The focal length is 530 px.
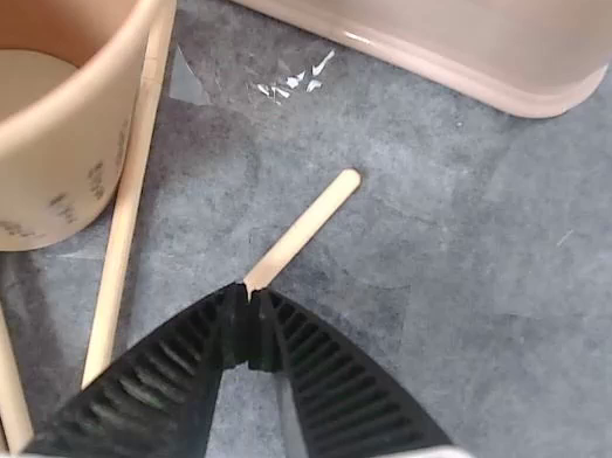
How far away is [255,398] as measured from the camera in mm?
138

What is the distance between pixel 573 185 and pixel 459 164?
0.031 m

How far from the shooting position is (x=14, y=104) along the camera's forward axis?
151 millimetres

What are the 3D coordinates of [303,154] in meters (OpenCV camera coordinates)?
(-0.001, -0.021, 0.148)

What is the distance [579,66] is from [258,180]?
86 millimetres

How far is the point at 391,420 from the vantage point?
91 mm

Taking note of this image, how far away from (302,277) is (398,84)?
6.1 cm

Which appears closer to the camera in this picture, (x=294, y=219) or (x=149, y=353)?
(x=149, y=353)

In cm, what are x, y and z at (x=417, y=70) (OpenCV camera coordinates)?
(3.1, -4.4, 14.6)

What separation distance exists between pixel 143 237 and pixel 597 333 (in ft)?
0.406

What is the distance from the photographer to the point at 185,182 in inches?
5.81

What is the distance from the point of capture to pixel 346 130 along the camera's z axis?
14.8cm

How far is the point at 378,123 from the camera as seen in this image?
0.148 m

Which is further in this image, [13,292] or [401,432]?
[13,292]

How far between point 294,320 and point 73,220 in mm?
60

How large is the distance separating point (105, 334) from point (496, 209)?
0.360 feet

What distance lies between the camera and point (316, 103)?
0.149 meters

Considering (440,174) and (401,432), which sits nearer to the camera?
(401,432)

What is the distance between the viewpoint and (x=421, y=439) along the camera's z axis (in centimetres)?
8.8

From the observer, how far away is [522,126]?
0.482 feet

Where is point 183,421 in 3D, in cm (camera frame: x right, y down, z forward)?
(-2.1, 3.2, 8.9)
